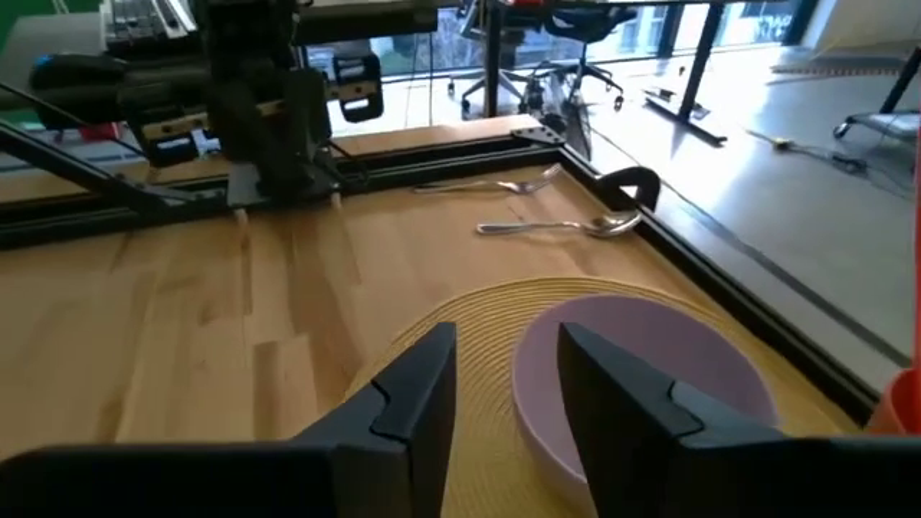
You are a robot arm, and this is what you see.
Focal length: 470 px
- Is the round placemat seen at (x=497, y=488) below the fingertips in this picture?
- Yes.
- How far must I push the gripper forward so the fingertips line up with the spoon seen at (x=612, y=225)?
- Around 40.1 cm to go.
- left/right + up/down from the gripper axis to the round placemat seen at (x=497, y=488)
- The gripper should go 0.6 cm right and 17.6 cm down.
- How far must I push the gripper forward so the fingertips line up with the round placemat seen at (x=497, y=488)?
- Around 12.3 cm to go.
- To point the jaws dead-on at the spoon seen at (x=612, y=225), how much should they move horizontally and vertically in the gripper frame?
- Aligning the claw with the spoon seen at (x=612, y=225) in the gripper frame takes 14.5 cm right and 8.9 cm down.
